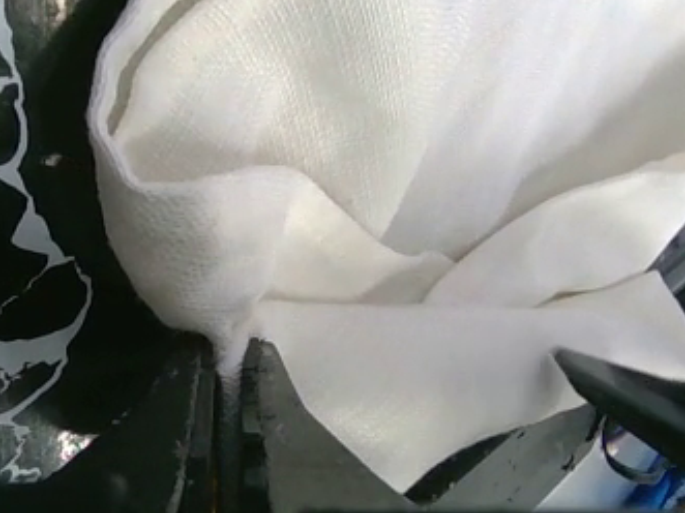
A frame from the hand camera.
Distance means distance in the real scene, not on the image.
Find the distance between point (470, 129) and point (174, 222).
Close to 10.1 centimeters.
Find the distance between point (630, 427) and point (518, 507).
Close to 16.3 centimeters.
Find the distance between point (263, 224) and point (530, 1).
Close to 9.6 centimeters.
